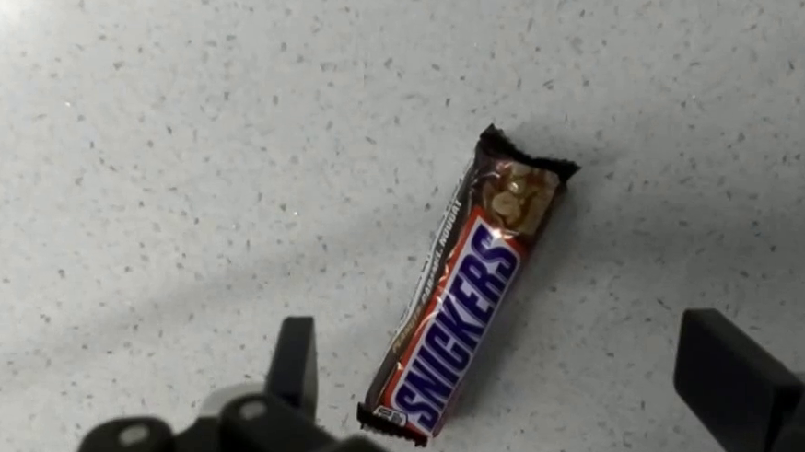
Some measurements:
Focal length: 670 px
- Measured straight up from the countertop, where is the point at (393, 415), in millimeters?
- 21 millimeters
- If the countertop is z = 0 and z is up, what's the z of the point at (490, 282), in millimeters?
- 23 millimeters
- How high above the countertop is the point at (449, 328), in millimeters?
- 23 millimeters
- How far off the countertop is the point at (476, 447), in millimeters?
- 0 millimeters
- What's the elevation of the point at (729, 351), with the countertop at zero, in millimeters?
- 108 millimeters
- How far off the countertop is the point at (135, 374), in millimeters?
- 0 millimeters
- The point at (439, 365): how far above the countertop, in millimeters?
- 22 millimeters
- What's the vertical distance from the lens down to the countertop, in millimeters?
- 234 millimeters
